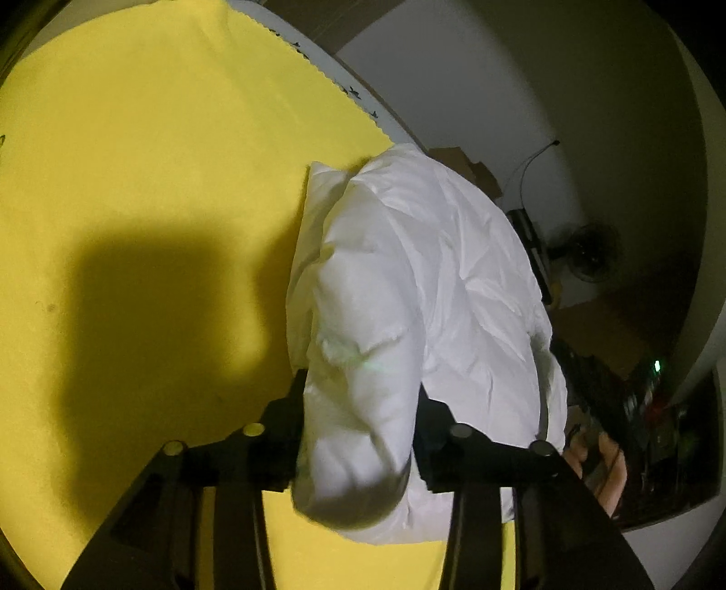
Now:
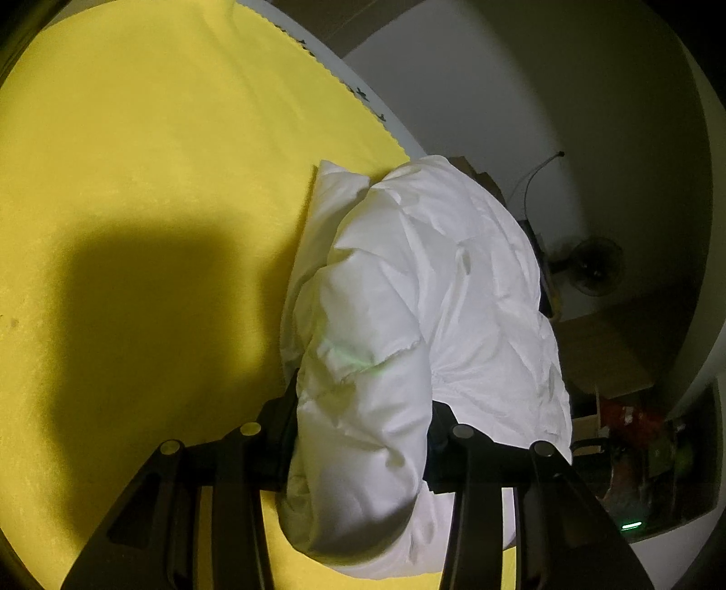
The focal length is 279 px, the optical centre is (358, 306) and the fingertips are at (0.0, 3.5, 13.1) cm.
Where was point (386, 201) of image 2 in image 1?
[365, 194]
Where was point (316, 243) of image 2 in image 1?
[309, 238]
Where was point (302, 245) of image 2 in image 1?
[299, 243]
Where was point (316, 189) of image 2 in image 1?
[309, 188]
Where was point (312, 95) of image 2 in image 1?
[306, 98]
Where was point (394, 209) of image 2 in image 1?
[373, 201]
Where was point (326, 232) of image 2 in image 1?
[316, 228]
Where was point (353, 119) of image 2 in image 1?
[346, 118]
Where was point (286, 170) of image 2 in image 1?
[283, 173]
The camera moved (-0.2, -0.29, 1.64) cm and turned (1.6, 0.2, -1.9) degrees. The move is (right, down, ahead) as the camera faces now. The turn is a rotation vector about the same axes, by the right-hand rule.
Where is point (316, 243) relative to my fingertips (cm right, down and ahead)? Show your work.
Same point in image 1: (309, 238)
Lens distortion: small
Corrected for the turn = (309, 238) rotated by (-1.6, -0.2, 1.9) degrees = (310, 245)
Shift in x = 310 - 316 = -6 px, too small to triangulate
Depth ≈ 14.1 cm
Right of the camera = (x - centre x) * depth / focal length = (316 - 358) * 14.1 / 279 = -2.1 cm
Down from the camera = (y - centre y) * depth / focal length = (243 - 306) * 14.1 / 279 = -3.2 cm
Offset = (right, down, depth) - fingertips = (-2.1, -3.2, 14.1) - (0.0, 3.5, 13.1) = (-2.1, -6.7, 1.0) cm
Between the fingers? no
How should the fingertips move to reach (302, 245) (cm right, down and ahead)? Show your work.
Same point in image 1: (299, 243)
Lens distortion: small
Corrected for the turn = (299, 243) rotated by (-1.6, -0.2, 1.9) degrees = (300, 249)
Shift in y = 249 - 245 = 4 px, too small to triangulate
Depth ≈ 14.1 cm
Right of the camera = (x - centre x) * depth / focal length = (302 - 358) * 14.1 / 279 = -2.8 cm
Down from the camera = (y - centre y) * depth / focal length = (245 - 306) * 14.1 / 279 = -3.1 cm
Offset = (right, down, depth) - fingertips = (-2.8, -3.1, 14.1) - (0.0, 3.5, 13.1) = (-2.8, -6.6, 1.0) cm
Between the fingers? no
